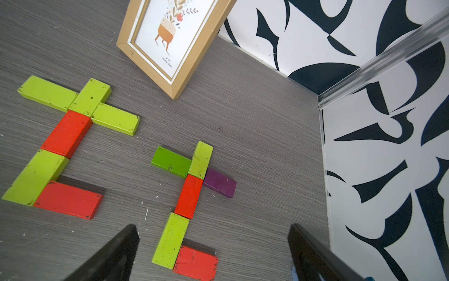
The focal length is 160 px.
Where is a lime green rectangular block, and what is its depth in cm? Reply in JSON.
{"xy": [94, 94], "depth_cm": 24.4}
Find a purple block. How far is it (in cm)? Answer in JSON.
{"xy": [217, 182], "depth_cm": 27.2}
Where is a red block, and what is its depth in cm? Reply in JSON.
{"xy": [61, 198], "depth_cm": 19.2}
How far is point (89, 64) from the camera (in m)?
0.28
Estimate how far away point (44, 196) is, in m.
0.19
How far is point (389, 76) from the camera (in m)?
0.40
